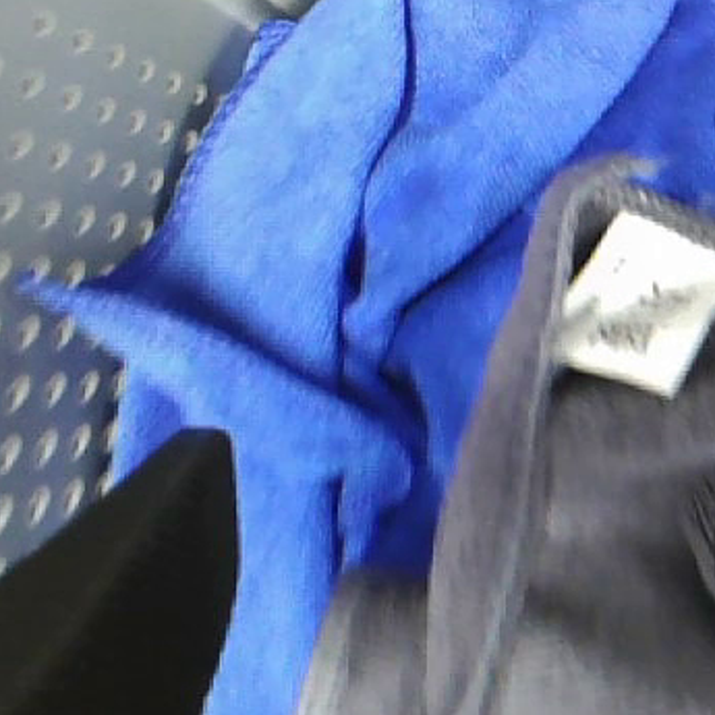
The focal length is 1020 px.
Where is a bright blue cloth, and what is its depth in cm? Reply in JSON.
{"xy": [500, 131], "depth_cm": 19.4}
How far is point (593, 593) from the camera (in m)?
0.162
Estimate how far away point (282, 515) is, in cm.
18.4
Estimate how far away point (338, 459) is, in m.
0.182
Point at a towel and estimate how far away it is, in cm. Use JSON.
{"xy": [645, 525], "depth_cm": 16.5}
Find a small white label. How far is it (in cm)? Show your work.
Position in the image: (645, 309)
Opposite edges: (620, 381), (681, 234)
Apparent size = √((681 − 620)² + (381 − 234)²) = 159 px
True size ≈ 2.7 cm
Distance = focal length × true size / apparent size = 1020 × 2.7 / 159 = 17.3 cm
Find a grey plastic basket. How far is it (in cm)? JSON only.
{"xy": [3, 92], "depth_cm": 16.3}
